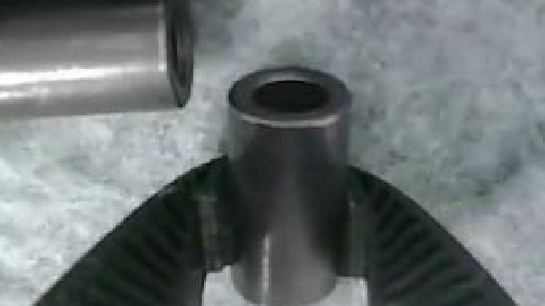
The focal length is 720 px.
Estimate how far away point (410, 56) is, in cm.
11.3
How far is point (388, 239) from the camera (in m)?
0.104
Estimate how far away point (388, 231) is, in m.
0.105
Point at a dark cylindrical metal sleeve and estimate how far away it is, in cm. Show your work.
Pixel: (286, 147)
Opposite edges: (231, 186), (346, 190)
Apparent span = √((346 − 231)² + (190 − 186)²) = 115 px
Actual span ≈ 1.7 cm
Distance from the camera = focal length × actual span ÷ apparent span = 720 × 1.7 ÷ 115 = 10.6 cm
